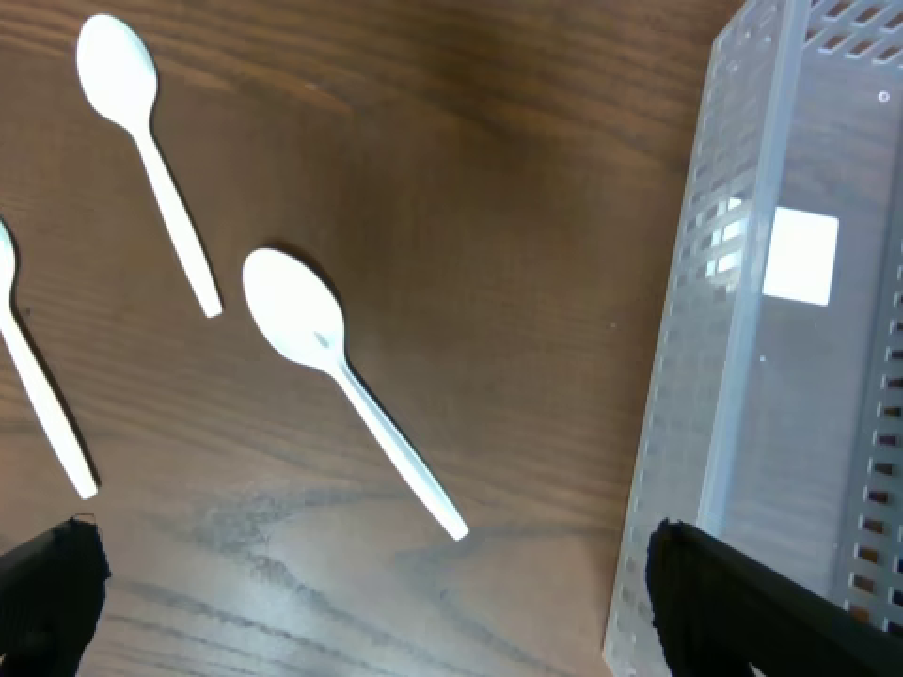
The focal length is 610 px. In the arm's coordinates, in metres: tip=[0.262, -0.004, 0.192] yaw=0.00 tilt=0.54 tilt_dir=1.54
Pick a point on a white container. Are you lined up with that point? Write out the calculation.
White container: pixel (806, 429)
Going straight down, the gripper lands at: (360, 444)
Gap right in the image: about 0.217 m
Gap up in the image: about 0.009 m
Image right, in the arm's axes = (cos(yaw), sin(yaw)) = (cos(0.00), sin(0.00)) = (1.000, 0.000)
Image up, in the arm's axes = (-sin(yaw), cos(yaw)) = (0.000, 1.000)
Move = gap right * image right + gap up * image up = 0.217 * (1.000, 0.000) + 0.009 * (0.000, 1.000) = (0.217, 0.009) m
New position = tip + move = (0.262, -0.004) + (0.217, 0.009) = (0.479, 0.005) m
Distance to move = sqrt(0.217^2 + 0.009^2) = 0.217 m
Lined up (within 0.02 m)? 0.217 >= 0.02, so no
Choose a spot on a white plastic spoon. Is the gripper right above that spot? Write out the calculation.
White plastic spoon: pixel (115, 66)
Going straight down, the gripper lands at: (360, 444)
Gap right in the image: about -0.127 m
Gap up in the image: about 0.189 m
Image right, in the arm's axes = (cos(yaw), sin(yaw)) = (cos(0.00), sin(0.00)) = (1.000, 0.000)
Image up, in the arm's axes = (-sin(yaw), cos(yaw)) = (0.000, 1.000)
Move = gap right * image right + gap up * image up = -0.127 * (1.000, 0.000) + 0.189 * (0.000, 1.000) = (-0.127, 0.189) m
New position = tip + move = (0.262, -0.004) + (-0.127, 0.189) = (0.135, 0.185) m
Distance to move = sqrt((-0.127)^2 + 0.189^2) = 0.228 m
Lined up (within 0.02 m)? 0.228 >= 0.02, so no
